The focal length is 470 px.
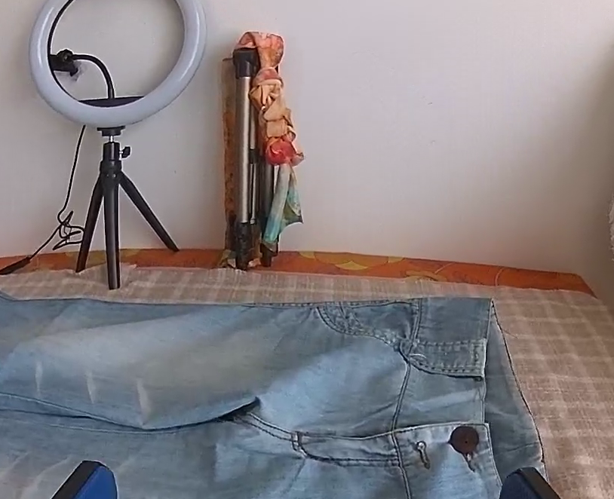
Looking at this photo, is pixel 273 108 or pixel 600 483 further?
pixel 273 108

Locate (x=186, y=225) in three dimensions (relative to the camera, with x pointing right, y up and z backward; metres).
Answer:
(-0.185, 0.041, -0.703)

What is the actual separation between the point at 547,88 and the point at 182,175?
543 mm

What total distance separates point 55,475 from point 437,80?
0.624 meters

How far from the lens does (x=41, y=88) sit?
53.8 cm

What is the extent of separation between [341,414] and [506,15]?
54.9 centimetres

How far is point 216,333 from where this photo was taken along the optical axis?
48.4cm

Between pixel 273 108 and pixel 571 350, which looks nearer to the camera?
pixel 571 350

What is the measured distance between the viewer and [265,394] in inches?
13.38

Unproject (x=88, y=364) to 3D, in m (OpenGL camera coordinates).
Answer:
(-0.218, -0.108, -0.416)

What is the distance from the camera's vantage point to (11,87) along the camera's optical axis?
0.631 metres

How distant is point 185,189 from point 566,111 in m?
0.572

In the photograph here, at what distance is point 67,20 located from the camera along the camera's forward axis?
0.562m

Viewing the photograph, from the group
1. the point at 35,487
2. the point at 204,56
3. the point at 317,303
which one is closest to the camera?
the point at 35,487

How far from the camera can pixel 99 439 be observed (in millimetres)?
334

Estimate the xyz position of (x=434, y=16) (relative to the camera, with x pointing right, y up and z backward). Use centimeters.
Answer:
(16.7, 31.8, -55.1)

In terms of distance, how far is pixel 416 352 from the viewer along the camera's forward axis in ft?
1.437

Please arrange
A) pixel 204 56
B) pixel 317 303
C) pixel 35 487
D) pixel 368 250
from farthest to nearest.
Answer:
pixel 368 250
pixel 204 56
pixel 317 303
pixel 35 487

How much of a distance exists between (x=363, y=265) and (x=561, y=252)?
0.323m

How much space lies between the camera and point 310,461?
0.309 metres

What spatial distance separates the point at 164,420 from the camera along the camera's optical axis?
0.347 meters

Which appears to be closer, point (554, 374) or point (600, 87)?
point (554, 374)

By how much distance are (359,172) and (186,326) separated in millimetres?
324
